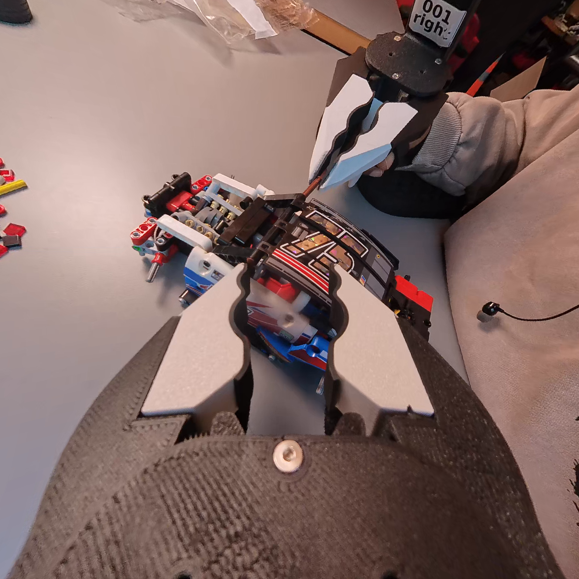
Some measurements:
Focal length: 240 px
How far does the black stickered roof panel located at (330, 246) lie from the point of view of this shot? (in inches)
It's about 6.5 inches away.
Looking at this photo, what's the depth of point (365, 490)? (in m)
About 0.045 metres from the camera.
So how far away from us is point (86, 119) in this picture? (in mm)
230 millimetres.
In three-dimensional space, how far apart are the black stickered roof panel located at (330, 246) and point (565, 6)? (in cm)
roughly 467.6 centimetres
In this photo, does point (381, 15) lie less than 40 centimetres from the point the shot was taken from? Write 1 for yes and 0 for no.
0
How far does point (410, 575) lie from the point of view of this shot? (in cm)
Its depth is about 3.7 centimetres.
